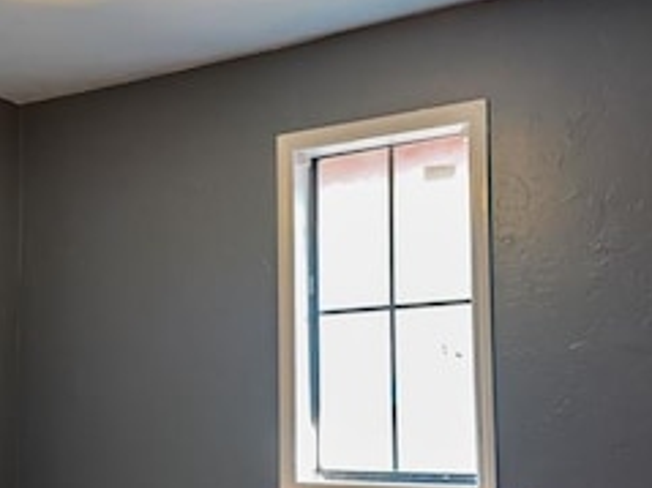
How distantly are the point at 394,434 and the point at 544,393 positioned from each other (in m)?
0.51

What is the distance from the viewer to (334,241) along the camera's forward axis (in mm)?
3348

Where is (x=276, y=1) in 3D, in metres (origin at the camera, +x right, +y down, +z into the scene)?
(-0.15, -0.70, 3.06)

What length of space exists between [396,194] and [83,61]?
117cm

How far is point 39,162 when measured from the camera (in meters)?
3.89

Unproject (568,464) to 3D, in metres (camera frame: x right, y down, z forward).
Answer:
(0.65, 0.60, 2.80)

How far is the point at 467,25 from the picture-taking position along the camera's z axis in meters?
3.15

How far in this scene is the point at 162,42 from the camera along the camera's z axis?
3.35 metres

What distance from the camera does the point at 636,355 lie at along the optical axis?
277cm

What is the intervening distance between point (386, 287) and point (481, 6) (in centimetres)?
87

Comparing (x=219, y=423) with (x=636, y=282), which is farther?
(x=219, y=423)

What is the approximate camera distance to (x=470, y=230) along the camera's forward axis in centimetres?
304

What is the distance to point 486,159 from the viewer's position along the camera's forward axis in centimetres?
304

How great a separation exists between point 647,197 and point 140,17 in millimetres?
1555

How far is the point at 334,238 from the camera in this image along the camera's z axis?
3.35 metres

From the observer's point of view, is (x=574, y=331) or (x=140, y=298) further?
(x=140, y=298)

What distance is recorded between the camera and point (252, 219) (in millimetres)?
3398

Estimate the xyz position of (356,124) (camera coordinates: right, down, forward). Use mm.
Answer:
(86, -369, 3263)

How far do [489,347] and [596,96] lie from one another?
74 cm

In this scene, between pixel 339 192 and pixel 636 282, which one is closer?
pixel 636 282

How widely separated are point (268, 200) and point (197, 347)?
0.55 meters
